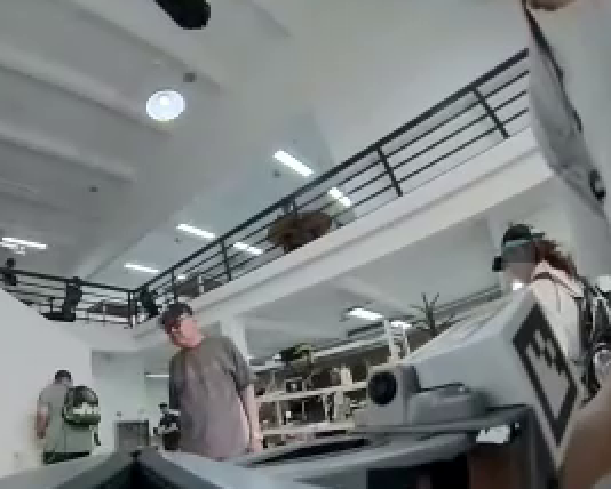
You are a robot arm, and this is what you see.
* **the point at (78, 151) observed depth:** 4.95 m
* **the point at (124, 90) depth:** 4.52 m
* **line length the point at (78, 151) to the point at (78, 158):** 0.13 m
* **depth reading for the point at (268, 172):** 6.85 m
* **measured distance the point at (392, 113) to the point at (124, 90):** 3.79 m
